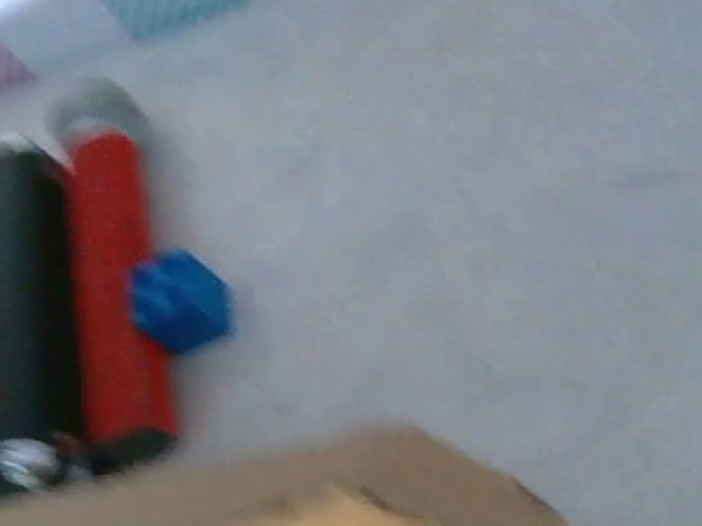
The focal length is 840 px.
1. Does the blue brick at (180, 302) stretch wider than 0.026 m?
Yes
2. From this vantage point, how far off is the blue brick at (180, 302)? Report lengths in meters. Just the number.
0.384
